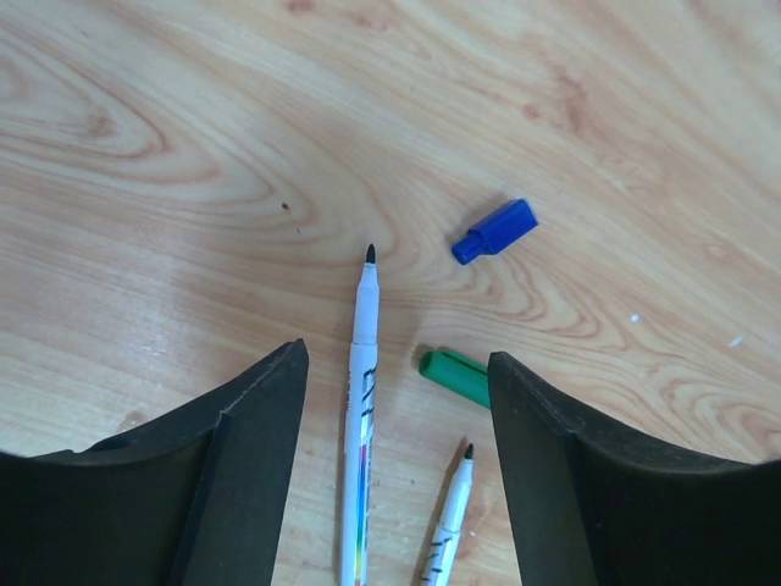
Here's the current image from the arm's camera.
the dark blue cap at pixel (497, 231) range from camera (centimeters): 18
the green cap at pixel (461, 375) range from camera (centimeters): 18
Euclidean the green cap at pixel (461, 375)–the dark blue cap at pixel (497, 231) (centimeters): 6
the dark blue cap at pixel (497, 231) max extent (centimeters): 3
